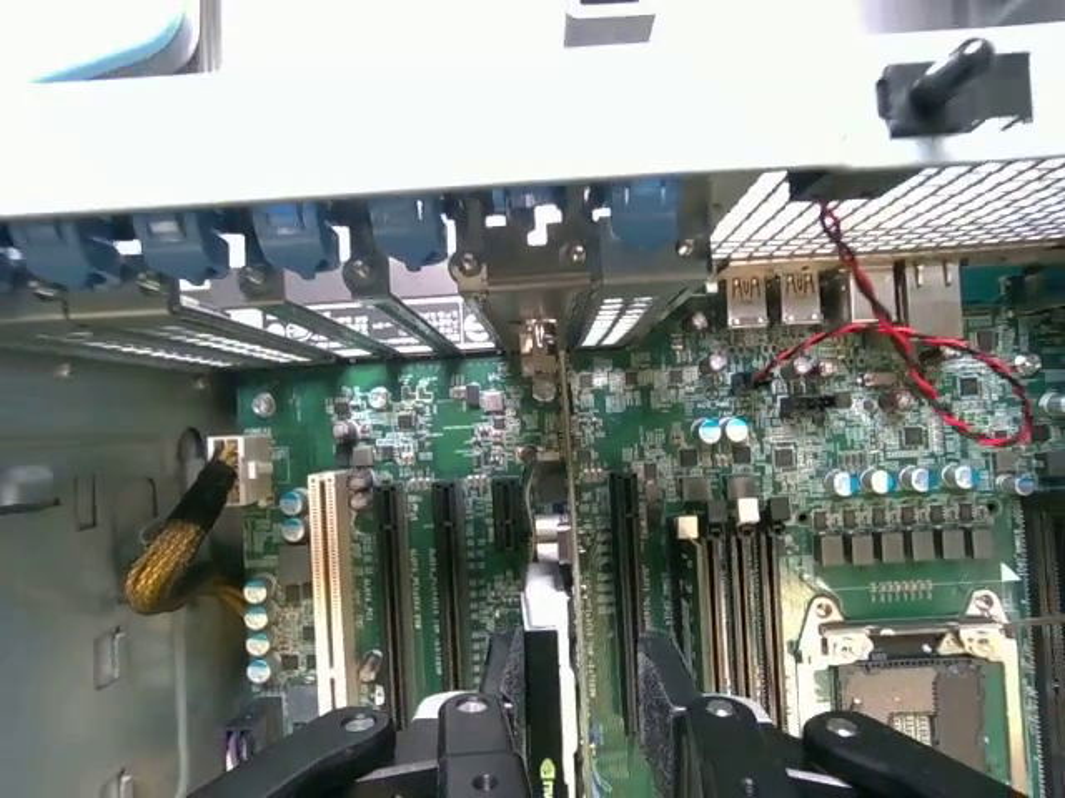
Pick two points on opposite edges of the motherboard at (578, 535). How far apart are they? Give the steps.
Physical span ≈ 28.3 cm
Edge pixels: (245, 537), (1053, 534)
Span in pixels = √((1053 − 245)² + (537 − 534)²) = 808 px
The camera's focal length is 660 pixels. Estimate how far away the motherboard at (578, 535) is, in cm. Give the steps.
Depth = focal length × physical span ÷ span in pixels = 660 × 28.3 ÷ 808 = 23.1 cm
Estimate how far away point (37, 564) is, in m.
0.151
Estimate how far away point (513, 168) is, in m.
0.082
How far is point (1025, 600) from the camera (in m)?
0.227
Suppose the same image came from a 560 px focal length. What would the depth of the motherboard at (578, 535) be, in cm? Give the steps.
Depth = focal length × physical span ÷ span in pixels = 560 × 28.3 ÷ 808 = 19.6 cm
